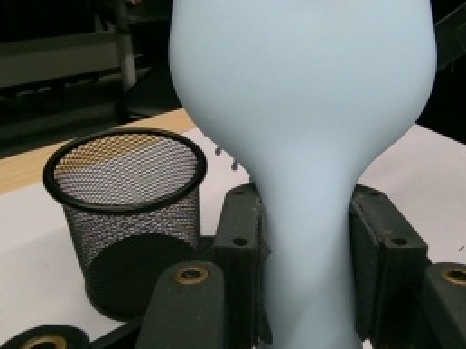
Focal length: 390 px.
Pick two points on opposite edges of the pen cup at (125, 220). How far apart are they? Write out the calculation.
Physical span ≈ 7.5 cm
Edge pixels: (73, 241), (198, 192)
Span in pixels = √((198 - 73)² + (241 - 192)²) = 134 px
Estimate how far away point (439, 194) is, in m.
0.414
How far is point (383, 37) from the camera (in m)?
0.092
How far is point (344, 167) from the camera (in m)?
0.101
